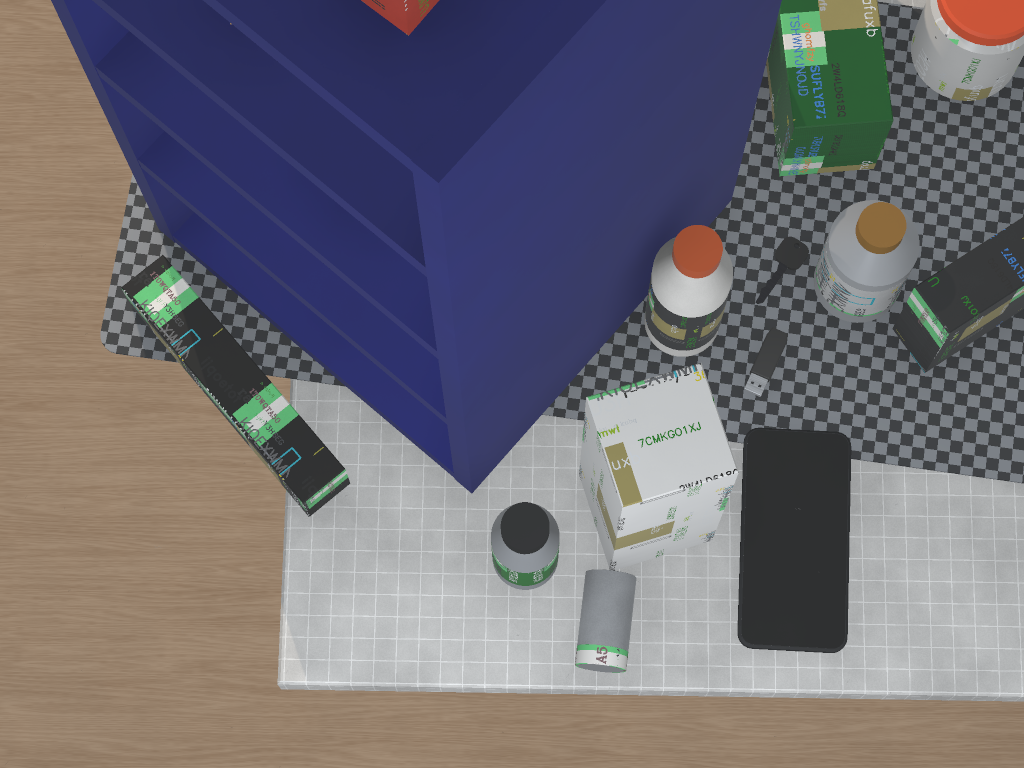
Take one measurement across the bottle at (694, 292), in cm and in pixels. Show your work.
True size ≈ 4.9 cm
Endpoints: (650, 281), (726, 300)
Apparent size = √((726 - 650)² + (300 - 281)²) = 78 px
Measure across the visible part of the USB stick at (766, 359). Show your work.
True size ≈ 4.6 cm
Endpoints: (752, 393), (779, 331)
Apparent size = √((779 - 752)² + (393 - 331)²) = 68 px
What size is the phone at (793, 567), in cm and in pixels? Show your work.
True size ≈ 14.5 cm
Endpoints: (791, 650), (798, 430)
Apparent size = √((798 - 791)² + (650 - 430)²) = 220 px
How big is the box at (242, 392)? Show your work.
True size ≈ 19.4 cm
Endpoints: (141, 272), (331, 498)
Apparent size = √((331 - 141)² + (498 - 272)²) = 295 px
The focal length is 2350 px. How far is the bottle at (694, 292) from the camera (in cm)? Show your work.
Distance = focal length · true size / apparent size = 2350 · 4.9 / 78 = 147.6 cm
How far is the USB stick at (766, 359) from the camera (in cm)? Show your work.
Distance = focal length · true size / apparent size = 2350 · 4.6 / 68 = 159.0 cm
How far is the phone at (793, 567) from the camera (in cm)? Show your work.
Distance = focal length · true size / apparent size = 2350 · 14.5 / 220 = 154.9 cm
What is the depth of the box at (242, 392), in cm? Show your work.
Distance = focal length · true size / apparent size = 2350 · 19.4 / 295 = 154.5 cm
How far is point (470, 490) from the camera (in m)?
1.533
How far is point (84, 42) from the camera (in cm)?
125.9
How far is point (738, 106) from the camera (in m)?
1.383
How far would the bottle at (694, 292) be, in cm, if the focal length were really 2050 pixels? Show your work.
Distance = focal length · true size / apparent size = 2050 · 4.9 / 78 = 128.8 cm
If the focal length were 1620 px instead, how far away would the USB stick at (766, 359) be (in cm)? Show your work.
Distance = focal length · true size / apparent size = 1620 · 4.6 / 68 = 109.6 cm
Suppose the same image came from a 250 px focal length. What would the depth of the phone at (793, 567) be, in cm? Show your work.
Distance = focal length · true size / apparent size = 250 · 14.5 / 220 = 16.5 cm
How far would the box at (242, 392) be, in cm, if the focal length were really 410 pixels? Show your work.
Distance = focal length · true size / apparent size = 410 · 19.4 / 295 = 27.0 cm
